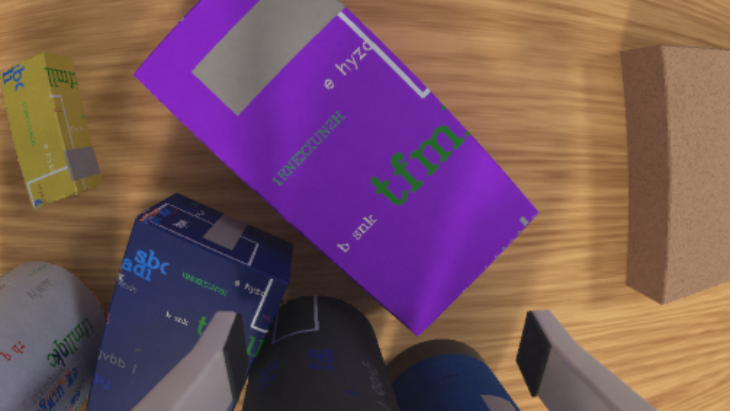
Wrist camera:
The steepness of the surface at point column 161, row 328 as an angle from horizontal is 0°.
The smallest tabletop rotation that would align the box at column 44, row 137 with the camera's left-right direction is 75°.
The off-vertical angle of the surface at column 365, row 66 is 90°.
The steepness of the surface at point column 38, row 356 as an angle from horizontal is 90°.
